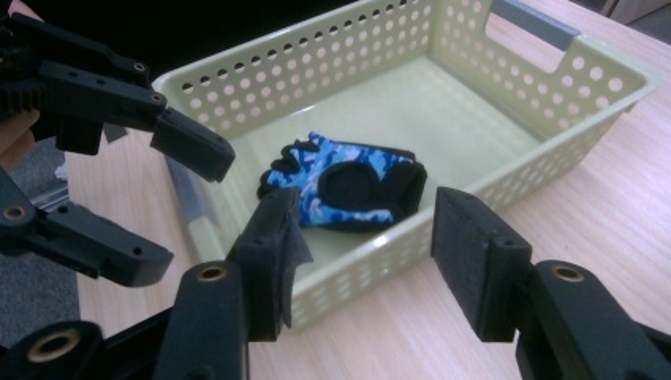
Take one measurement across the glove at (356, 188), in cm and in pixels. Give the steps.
Actual size ≈ 12.0 cm
Edge pixels: (270, 171), (418, 201)
Size in pixels = √((418 − 270)² + (201 − 171)²) = 151 px
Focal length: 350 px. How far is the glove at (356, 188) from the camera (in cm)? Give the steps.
Distance from the camera = focal length × actual size ÷ size in pixels = 350 × 12.0 ÷ 151 = 27.8 cm
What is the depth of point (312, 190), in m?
0.255
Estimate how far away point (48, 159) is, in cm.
124.8
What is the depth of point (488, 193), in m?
0.207
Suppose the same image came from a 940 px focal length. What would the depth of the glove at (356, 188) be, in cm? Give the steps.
Distance from the camera = focal length × actual size ÷ size in pixels = 940 × 12.0 ÷ 151 = 74.7 cm
